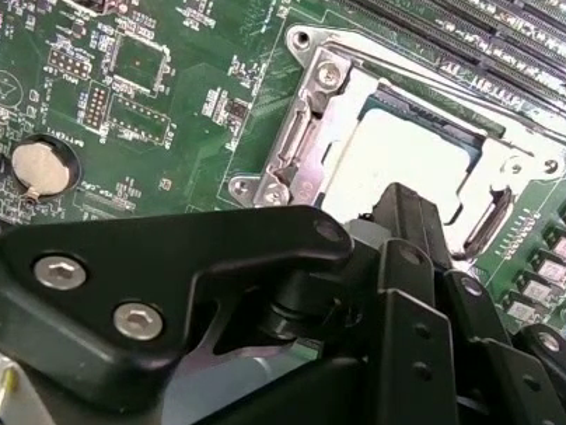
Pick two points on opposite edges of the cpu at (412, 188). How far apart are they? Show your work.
Actual size ≈ 4.4 cm
Edges: (341, 153), (454, 210)
Size in pixels = √((454 − 341)² + (210 − 153)²) = 127 px
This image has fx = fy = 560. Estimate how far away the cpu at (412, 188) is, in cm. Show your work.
Depth = focal length × actual size ÷ size in pixels = 560 × 4.4 ÷ 127 = 19.4 cm
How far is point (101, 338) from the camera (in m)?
0.066
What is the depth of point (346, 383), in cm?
8.3
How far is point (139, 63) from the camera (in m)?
0.180
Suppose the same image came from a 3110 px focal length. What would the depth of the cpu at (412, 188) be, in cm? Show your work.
Depth = focal length × actual size ÷ size in pixels = 3110 × 4.4 ÷ 127 = 107.7 cm
